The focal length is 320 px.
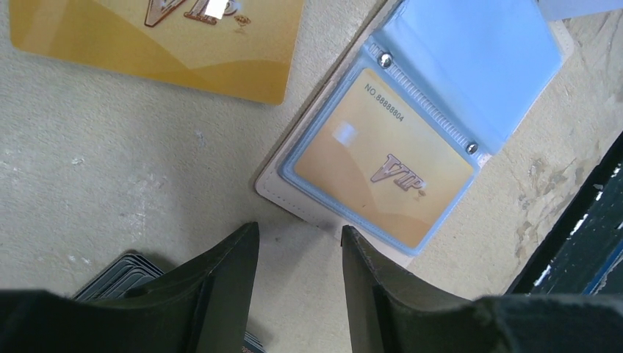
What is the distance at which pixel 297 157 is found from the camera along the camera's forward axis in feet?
0.443

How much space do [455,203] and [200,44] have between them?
0.146m

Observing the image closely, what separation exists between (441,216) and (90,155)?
0.543 ft

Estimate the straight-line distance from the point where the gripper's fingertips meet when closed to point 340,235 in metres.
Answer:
0.029

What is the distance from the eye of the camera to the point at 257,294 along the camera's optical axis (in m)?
0.165

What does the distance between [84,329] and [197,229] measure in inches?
4.20

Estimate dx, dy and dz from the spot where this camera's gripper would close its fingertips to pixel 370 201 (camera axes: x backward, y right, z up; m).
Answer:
(-0.006, 0.034, 0.013)

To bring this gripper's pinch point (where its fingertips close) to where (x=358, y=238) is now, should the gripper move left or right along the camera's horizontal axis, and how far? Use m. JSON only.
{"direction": "right", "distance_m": 0.024}

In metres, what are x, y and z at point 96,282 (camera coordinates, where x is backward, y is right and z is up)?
(-0.131, -0.092, -0.043)

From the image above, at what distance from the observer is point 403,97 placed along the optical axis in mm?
142

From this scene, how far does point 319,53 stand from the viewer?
0.436 ft

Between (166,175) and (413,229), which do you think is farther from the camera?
(413,229)

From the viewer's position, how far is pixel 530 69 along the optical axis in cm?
15.9

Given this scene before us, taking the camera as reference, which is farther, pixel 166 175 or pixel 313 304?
pixel 313 304

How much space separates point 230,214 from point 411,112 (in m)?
0.096

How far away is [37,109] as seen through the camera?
11.0cm

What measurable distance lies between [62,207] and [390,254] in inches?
6.09

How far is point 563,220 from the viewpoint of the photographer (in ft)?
0.748

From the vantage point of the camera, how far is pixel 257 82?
11.9cm

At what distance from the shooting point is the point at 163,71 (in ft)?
0.356

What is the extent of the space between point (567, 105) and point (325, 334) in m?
0.201

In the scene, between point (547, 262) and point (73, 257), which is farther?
point (547, 262)

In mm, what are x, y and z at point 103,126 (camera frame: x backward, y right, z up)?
(-117, -80, 20)

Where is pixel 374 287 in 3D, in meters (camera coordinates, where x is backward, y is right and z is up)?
(-0.076, 0.014, -0.026)

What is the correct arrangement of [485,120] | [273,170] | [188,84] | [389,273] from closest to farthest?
[389,273] → [188,84] → [273,170] → [485,120]

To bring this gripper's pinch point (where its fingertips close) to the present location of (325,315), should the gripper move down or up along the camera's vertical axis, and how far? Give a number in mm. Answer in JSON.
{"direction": "down", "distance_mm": 55}

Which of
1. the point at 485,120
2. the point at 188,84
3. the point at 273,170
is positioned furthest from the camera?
the point at 485,120
